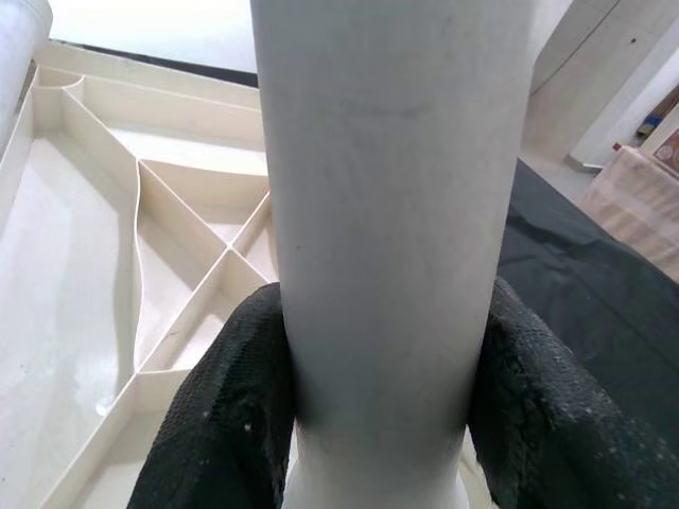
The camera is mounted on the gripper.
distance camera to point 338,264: 2.3 inches
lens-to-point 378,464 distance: 2.9 inches
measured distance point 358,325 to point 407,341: 0.3 inches
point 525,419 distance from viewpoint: 2.4 inches
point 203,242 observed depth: 9.9 inches
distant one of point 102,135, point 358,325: point 102,135
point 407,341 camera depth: 2.4 inches
